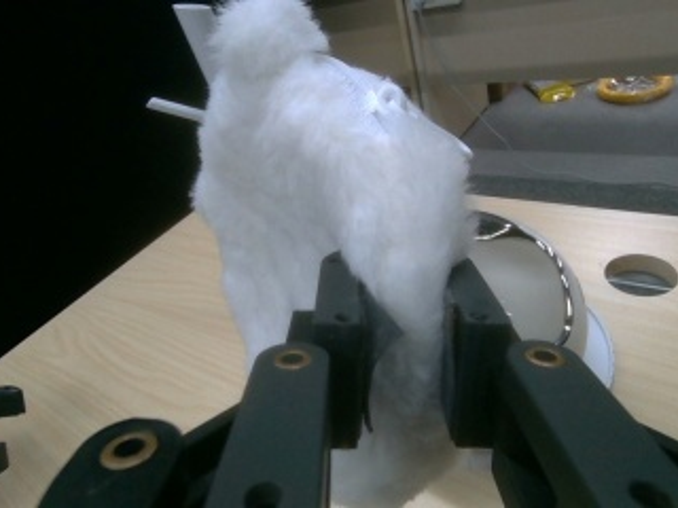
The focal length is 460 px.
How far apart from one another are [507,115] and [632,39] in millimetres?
815

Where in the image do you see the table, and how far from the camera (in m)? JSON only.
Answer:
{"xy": [640, 276], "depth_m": 0.375}

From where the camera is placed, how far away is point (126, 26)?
1.00m

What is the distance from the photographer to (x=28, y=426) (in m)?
0.41

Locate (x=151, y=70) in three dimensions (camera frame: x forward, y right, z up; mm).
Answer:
(1059, -428, 419)

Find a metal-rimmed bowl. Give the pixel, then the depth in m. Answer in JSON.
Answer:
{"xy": [539, 276], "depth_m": 0.248}

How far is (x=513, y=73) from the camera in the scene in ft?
5.07

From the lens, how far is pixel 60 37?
35.40 inches

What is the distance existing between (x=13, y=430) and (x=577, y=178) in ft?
5.49

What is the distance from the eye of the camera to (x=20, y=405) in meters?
0.36

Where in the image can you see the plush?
(327, 180)

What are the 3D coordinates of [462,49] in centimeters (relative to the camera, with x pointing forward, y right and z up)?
(158.1, 43.1, 71.0)

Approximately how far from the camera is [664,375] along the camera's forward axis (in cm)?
28.6

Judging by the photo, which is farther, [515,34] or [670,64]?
[515,34]

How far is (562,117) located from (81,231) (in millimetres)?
1874

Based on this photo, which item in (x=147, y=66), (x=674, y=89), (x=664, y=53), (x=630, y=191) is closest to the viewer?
(x=147, y=66)

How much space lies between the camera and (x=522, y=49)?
1480 mm

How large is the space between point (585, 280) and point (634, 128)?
173.4cm

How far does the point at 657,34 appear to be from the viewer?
125.0 centimetres

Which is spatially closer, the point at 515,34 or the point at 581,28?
the point at 581,28
